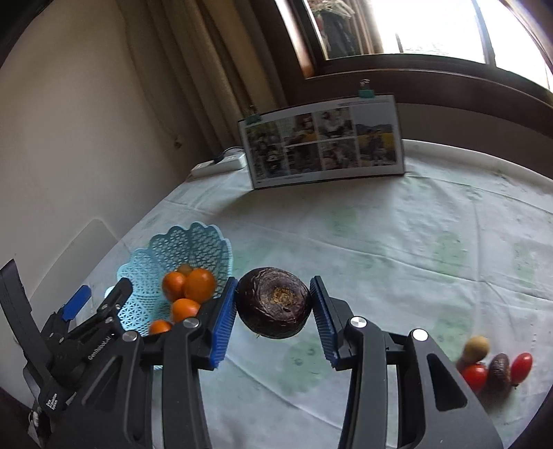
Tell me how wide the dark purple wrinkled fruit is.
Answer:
1.5 in.
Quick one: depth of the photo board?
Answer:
13.6 in.
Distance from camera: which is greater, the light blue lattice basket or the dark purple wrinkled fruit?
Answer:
The light blue lattice basket.
